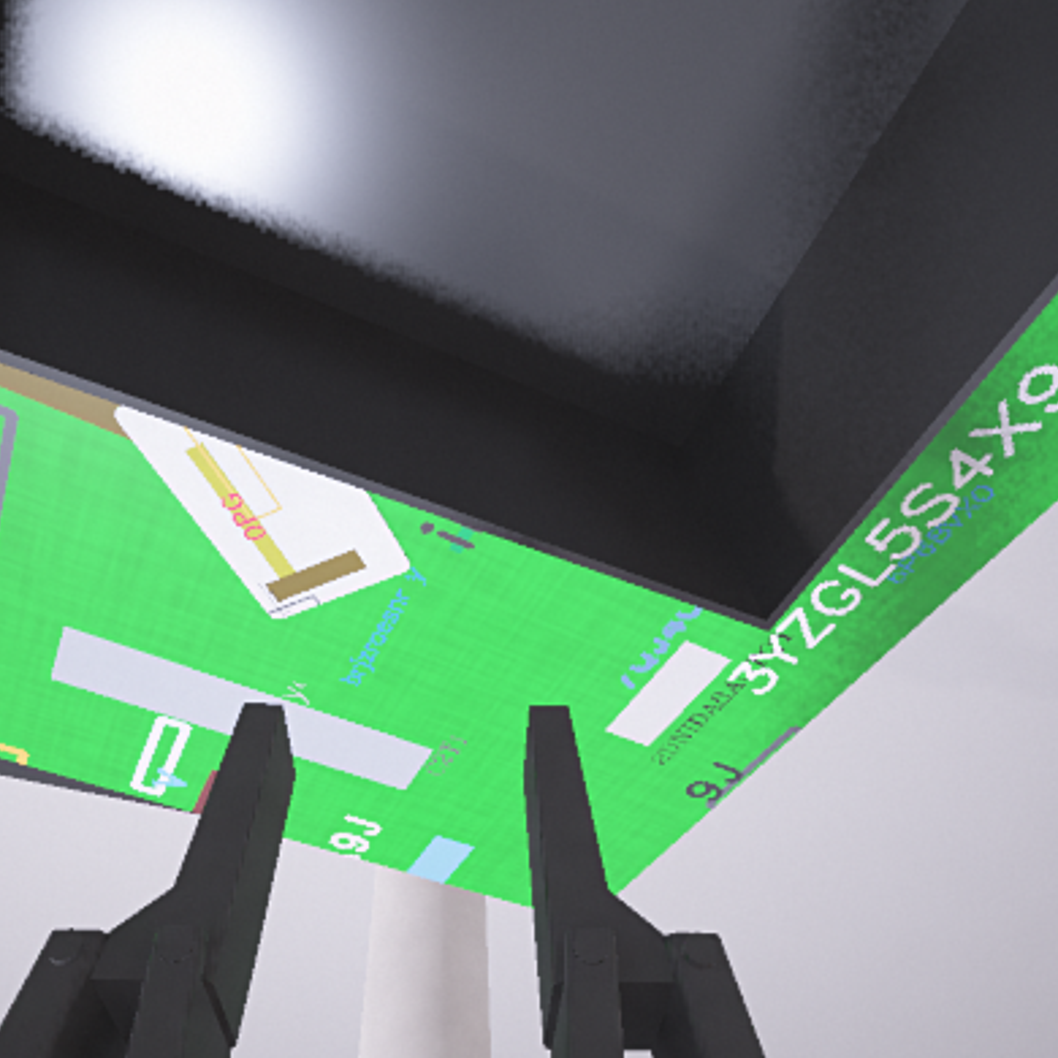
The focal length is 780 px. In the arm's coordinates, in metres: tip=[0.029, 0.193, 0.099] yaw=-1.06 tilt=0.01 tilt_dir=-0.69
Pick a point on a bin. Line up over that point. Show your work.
Bin: at (470, 139)
Going straight down, the gripper lands at: (425, 474)
Gap right in the image ≈ 0.012 m
Gap up in the image ≈ 0.089 m
Image right, in the arm's axes = (cos(yaw), sin(yaw)) = (cos(-1.06), sin(-1.06)) = (0.489, -0.872)
Image up, in the arm's axes = (-sin(yaw), cos(yaw)) = (0.872, 0.489)
Move = gap right × image right + gap up × image up = 0.012 × (0.489, -0.872) + 0.089 × (0.872, 0.489) = (0.083, 0.033) m
Target = tip + move = (0.029, 0.193) + (0.083, 0.033) = (0.112, 0.226) m
Distance to move = √(0.083² + 0.033²) = 0.089 m
Already lined up (within 0.02 m)? 0.089 ≥ 0.02, so no
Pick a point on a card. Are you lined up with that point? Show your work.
Card: at (272, 516)
Going straight down, the gripper lands at: (425, 474)
Gap right in the image ≈ -0.049 m
Gap up in the image ≈ -0.015 m
Image right, in the arm's axes = (cos(yaw), sin(yaw)) = (cos(-1.06), sin(-1.06)) = (0.489, -0.872)
Image up, in the arm's axes = (-sin(yaw), cos(yaw)) = (0.872, 0.489)
Move = gap right × image right + gap up × image up = -0.049 × (0.489, -0.872) + (-0.015) × (0.872, 0.489) = (-0.037, 0.035) m
Target = tip + move = (0.029, 0.193) + (-0.037, 0.035) = (-0.008, 0.228) m
Distance to move = √((-0.037)² + 0.035²) = 0.051 m
Lined up (within 0.02 m)? 0.051 ≥ 0.02, so no
